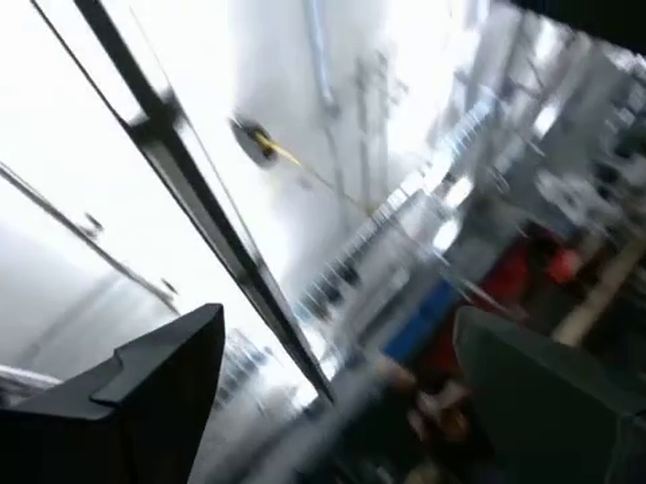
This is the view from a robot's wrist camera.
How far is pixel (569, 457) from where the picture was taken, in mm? 70 mm
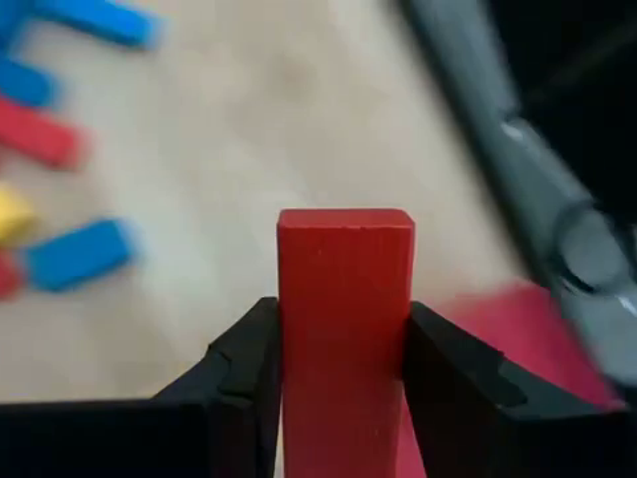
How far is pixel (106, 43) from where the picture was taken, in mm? 330 mm
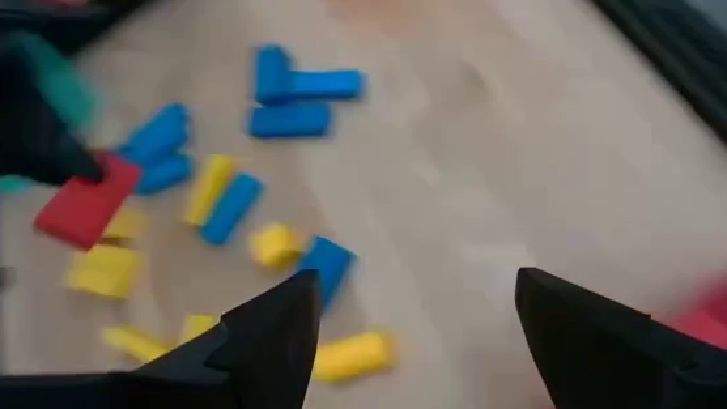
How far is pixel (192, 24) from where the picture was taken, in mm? 550 mm
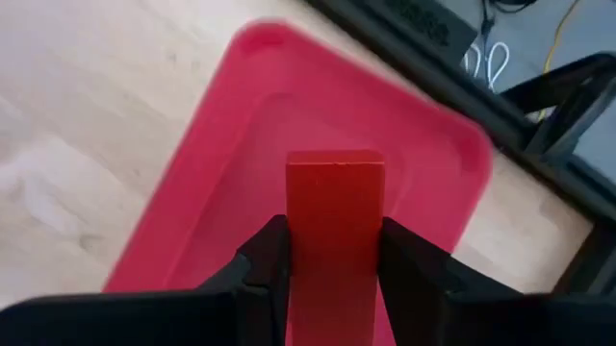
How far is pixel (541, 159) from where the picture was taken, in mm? 186 mm
